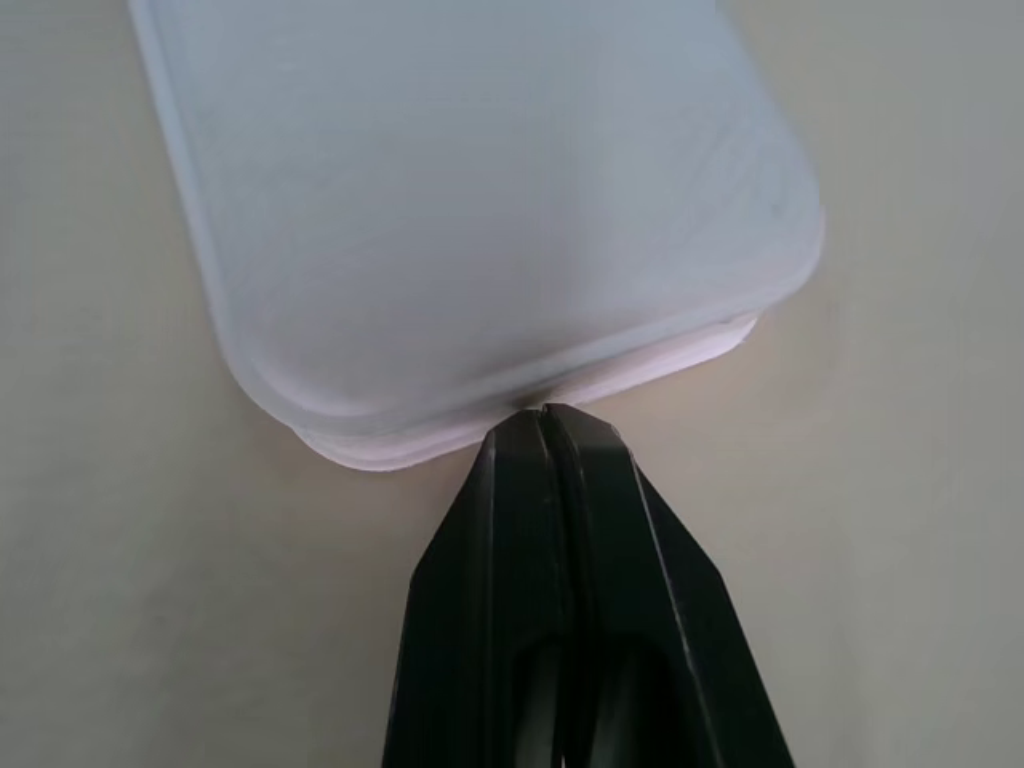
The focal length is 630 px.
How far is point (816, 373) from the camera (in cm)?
10.9
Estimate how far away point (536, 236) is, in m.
0.09
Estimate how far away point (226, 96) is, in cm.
9.3
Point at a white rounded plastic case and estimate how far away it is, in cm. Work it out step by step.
Location: (468, 208)
Opposite edges: (197, 252), (771, 100)
Apparent size = sqrt((771 - 197)^2 + (252 - 100)^2) = 594 px
Real size: about 9.0 cm
Distance = focal length * real size / apparent size = 630 * 9.0 / 594 = 9.5 cm
